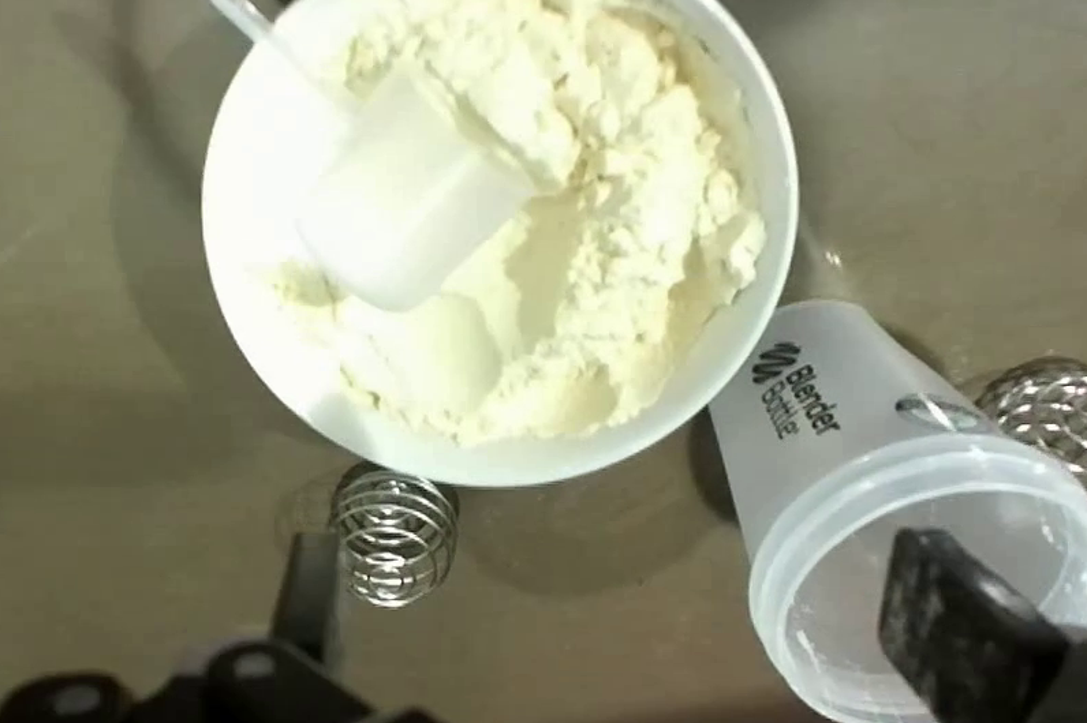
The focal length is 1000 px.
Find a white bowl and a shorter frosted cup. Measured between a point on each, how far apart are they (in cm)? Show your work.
White bowl: at (497, 457), depth ≈ 33.1 cm
Shorter frosted cup: at (844, 401), depth ≈ 28.5 cm
Difference in the image plane ≈ 9.7 cm
Depth difference = 33.1 − 28.5 = 4.6 cm
Total distance = √(difference in the image plane² + depth difference²) = √(9.7² + 4.6²) = 10.7 cm
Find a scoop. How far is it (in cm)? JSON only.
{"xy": [406, 203], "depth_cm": 27.7}
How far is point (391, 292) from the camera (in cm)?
29.1
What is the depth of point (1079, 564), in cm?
25.6
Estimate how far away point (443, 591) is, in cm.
43.9
